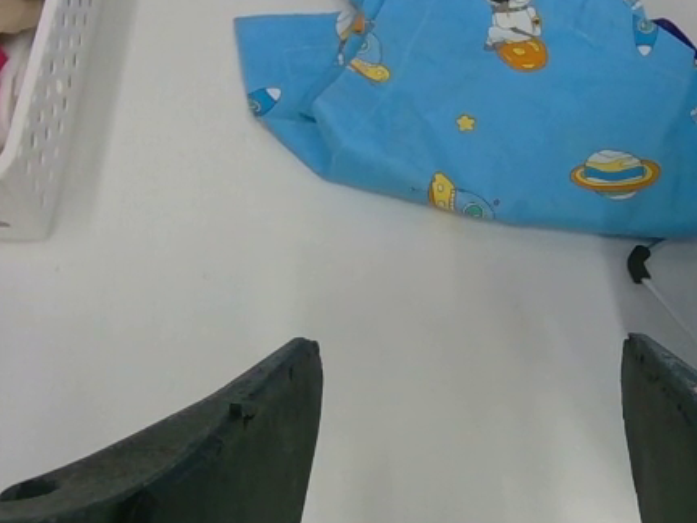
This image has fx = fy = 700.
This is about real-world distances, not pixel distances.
Euclidean the spot at pixel (320,113)–the spot at pixel (388,34) - 9cm
the spot at pixel (320,113) range from camera - 40cm
estimated depth of the spot at pixel (681,251) - 43cm
the spot at pixel (673,194) depth value - 42cm
